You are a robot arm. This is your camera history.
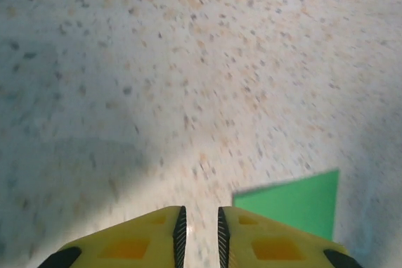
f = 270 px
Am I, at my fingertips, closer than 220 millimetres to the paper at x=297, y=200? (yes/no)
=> yes
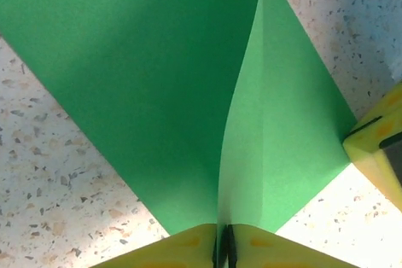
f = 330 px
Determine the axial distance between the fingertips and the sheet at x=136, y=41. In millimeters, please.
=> about 57 millimetres
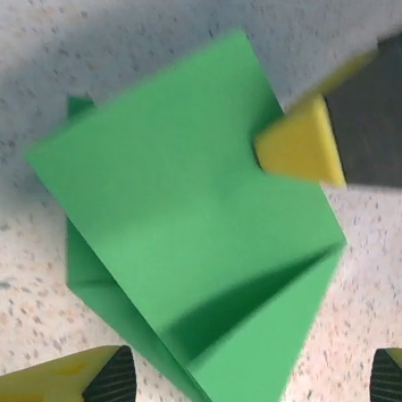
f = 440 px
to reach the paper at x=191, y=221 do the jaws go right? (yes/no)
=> no
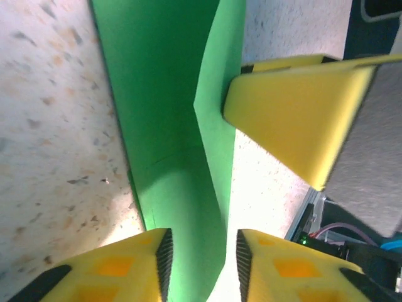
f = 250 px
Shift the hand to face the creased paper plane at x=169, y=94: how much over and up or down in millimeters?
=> left 14 millimetres, up 49 millimetres
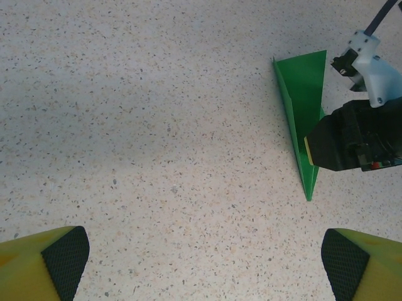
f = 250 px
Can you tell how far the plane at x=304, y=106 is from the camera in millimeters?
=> about 350 millimetres
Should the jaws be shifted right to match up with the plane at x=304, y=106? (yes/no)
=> yes
